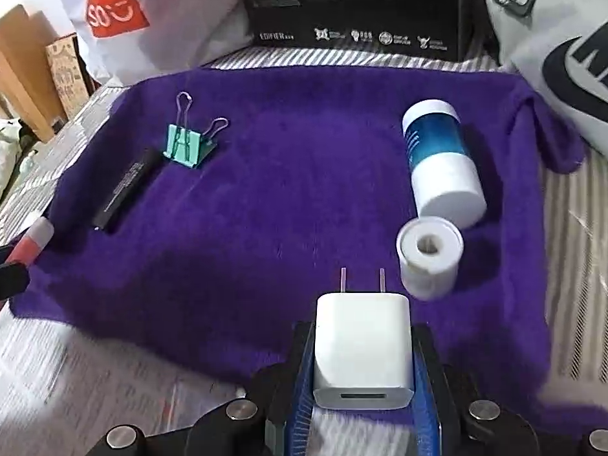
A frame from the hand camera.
I'd like to know the width of the small white roll seen at (427, 244). I need it in centimeters. Use a full sentence.
The span of the small white roll seen at (427, 244) from edge to edge is 2.8 cm.
Could you check which is nearer to the camera, the white charger plug seen at (363, 331) or the small white roll seen at (427, 244)? Use a full sentence.
Depth-wise, of the white charger plug seen at (363, 331) and the small white roll seen at (427, 244), the nearer is the white charger plug.
What's the range from the camera to the towel seen at (226, 252)? I need it in centimeters. Use a full sentence.
The towel seen at (226, 252) appears at a camera distance of 22.5 cm.
